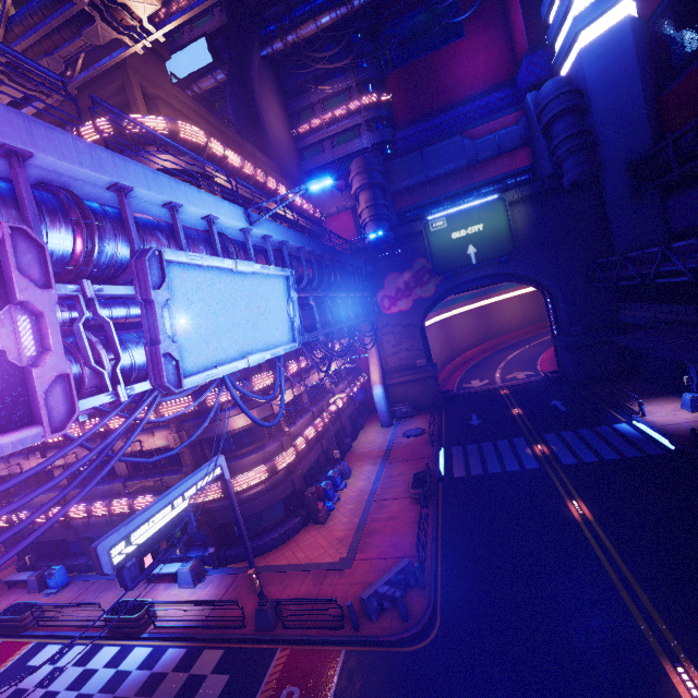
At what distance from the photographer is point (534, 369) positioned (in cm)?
4162

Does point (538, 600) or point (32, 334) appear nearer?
point (32, 334)

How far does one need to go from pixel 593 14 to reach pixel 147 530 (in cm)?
4336

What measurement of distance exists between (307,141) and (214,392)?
40.2 metres

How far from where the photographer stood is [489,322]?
6238 centimetres

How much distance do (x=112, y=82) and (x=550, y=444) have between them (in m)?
32.7

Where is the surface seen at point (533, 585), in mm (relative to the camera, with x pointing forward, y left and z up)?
(13039, -6907, -8822)

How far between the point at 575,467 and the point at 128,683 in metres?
23.1

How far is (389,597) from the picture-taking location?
13539 millimetres

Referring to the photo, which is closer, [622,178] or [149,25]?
[149,25]

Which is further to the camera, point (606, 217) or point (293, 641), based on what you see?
point (606, 217)

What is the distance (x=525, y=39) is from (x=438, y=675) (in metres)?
49.9

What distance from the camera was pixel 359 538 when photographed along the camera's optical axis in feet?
59.5

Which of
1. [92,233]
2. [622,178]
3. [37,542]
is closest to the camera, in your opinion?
[92,233]

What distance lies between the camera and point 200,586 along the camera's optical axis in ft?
58.0

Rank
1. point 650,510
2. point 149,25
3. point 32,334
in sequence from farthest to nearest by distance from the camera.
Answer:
point 650,510 > point 149,25 > point 32,334

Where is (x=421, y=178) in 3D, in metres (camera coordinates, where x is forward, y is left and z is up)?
(35.12, -7.30, 17.18)

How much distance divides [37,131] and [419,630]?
16.9 metres

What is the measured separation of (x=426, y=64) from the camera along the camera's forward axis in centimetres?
4134

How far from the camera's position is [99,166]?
22.7 feet

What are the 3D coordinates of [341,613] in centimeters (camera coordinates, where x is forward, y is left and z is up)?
(1295, 26, -981)

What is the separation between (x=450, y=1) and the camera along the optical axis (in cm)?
3647

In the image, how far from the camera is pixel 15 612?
1822 centimetres
